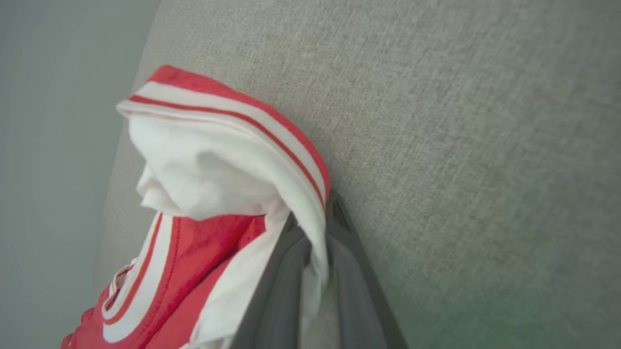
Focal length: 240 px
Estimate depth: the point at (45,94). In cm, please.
36.6
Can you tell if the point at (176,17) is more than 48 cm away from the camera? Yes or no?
No.
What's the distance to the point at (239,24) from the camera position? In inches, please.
6.0
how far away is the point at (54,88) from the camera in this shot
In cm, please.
36.8
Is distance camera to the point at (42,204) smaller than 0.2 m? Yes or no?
No.
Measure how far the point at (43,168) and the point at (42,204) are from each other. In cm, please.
7.3
